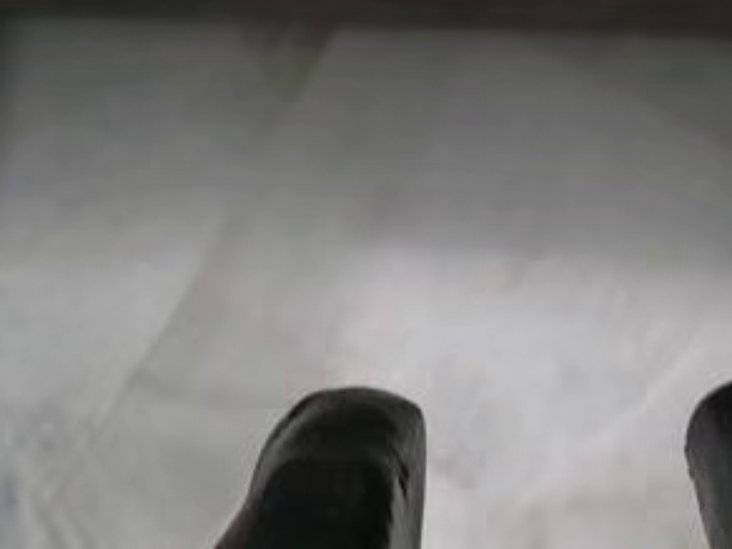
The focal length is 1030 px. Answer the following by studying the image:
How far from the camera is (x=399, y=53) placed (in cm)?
73.1

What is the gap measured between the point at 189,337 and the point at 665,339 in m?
0.314

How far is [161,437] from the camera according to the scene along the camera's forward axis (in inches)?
26.92

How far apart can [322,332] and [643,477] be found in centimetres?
22.5

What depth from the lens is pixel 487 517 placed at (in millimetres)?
609

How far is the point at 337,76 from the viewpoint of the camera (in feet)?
2.436

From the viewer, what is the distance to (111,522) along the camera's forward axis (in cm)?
68.0

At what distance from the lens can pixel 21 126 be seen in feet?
2.690

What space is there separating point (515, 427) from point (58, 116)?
0.431m

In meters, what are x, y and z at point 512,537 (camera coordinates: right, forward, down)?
(0.089, 0.603, 0.160)

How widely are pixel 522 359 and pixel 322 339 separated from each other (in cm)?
13.2

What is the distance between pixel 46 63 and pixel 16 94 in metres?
0.033

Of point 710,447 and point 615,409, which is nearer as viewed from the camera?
point 710,447

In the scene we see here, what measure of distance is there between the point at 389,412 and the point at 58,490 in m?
0.655

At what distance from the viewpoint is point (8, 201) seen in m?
0.795

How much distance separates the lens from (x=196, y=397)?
2.243 ft

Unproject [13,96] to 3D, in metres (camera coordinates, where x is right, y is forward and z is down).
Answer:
(-0.266, 0.832, -0.134)

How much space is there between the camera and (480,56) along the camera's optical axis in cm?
70.6

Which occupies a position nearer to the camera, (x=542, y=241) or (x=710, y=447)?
(x=710, y=447)

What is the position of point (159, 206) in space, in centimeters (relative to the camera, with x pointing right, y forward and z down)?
(-14.4, 75.0, -4.6)
